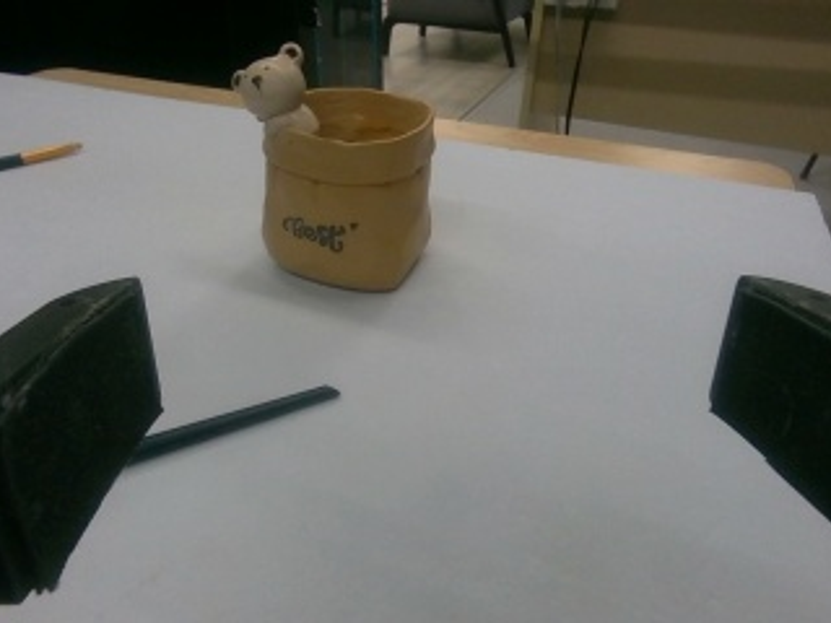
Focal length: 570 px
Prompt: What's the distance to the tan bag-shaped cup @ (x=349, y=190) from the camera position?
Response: 243 mm.

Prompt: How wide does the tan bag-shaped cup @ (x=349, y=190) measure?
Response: 75 mm.

